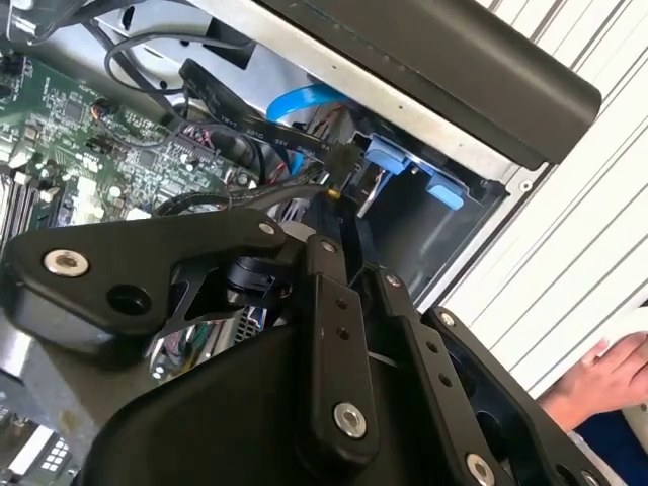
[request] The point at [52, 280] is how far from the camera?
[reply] 6.5 centimetres.
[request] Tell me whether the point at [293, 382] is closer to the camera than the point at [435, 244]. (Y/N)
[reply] Y.
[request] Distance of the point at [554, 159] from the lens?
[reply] 15.4 centimetres.
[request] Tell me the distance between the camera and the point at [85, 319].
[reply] 6.3 centimetres.
